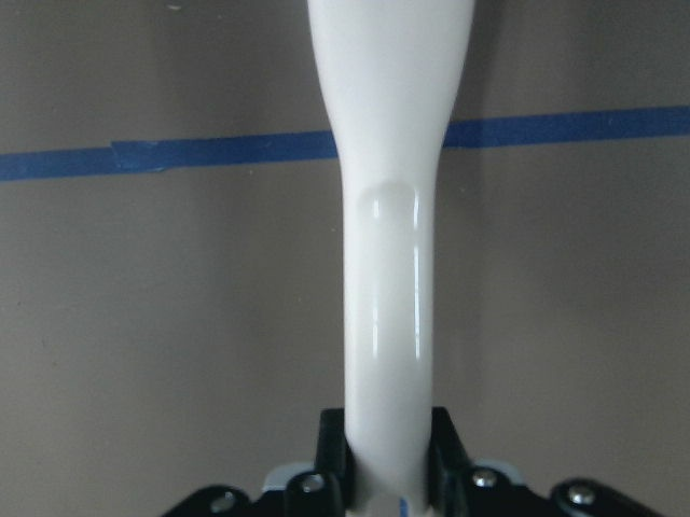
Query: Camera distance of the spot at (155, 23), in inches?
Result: 6.3 in
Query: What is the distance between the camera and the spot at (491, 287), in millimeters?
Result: 195 mm
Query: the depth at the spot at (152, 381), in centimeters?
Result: 21.8 cm
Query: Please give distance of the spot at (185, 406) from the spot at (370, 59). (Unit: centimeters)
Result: 17.5 cm
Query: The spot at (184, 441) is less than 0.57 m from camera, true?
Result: yep
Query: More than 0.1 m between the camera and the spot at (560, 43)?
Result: yep
